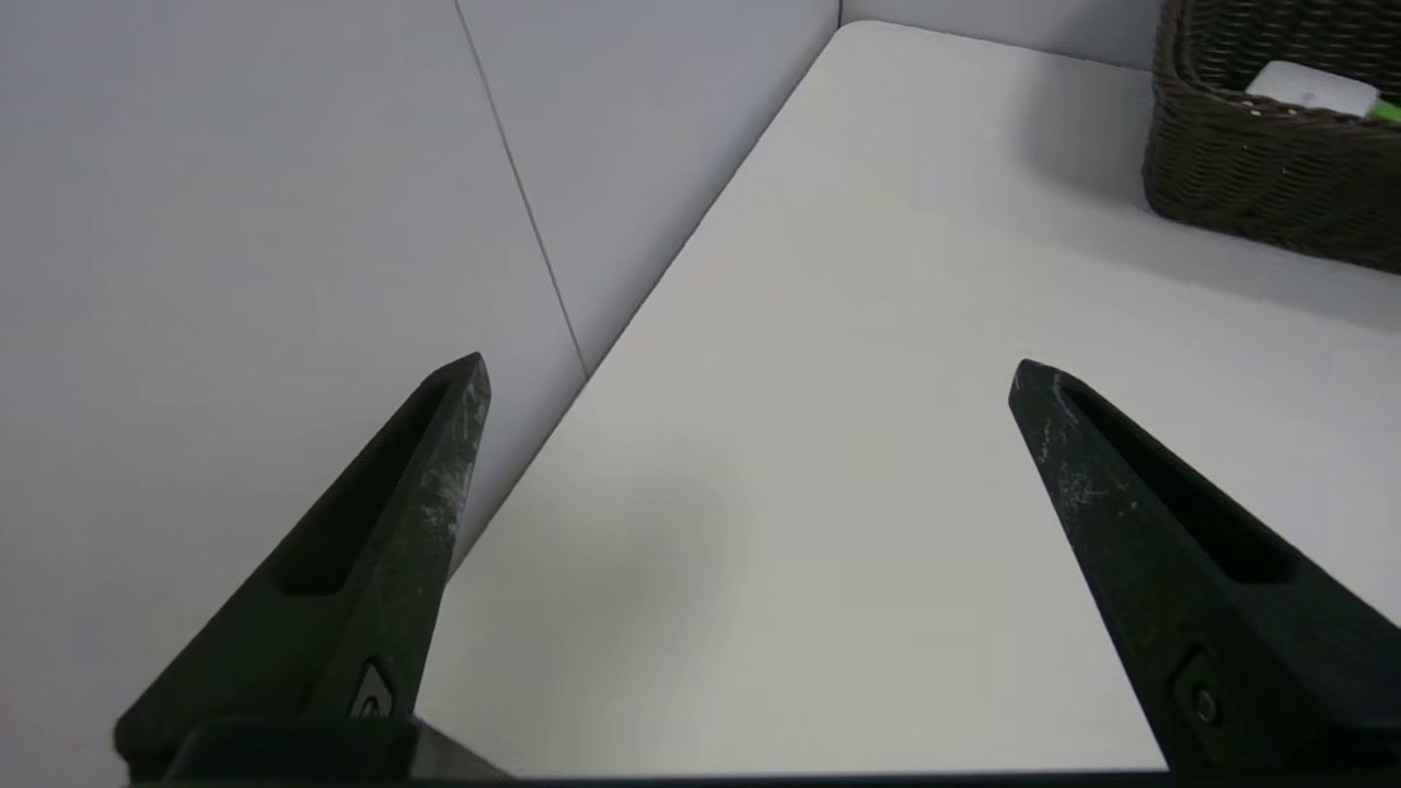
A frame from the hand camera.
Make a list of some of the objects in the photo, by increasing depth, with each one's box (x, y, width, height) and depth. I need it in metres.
1. dark brown wicker basket: [1144, 0, 257, 274], 0.374 m
2. white and green object: [1246, 60, 155, 63], 0.427 m

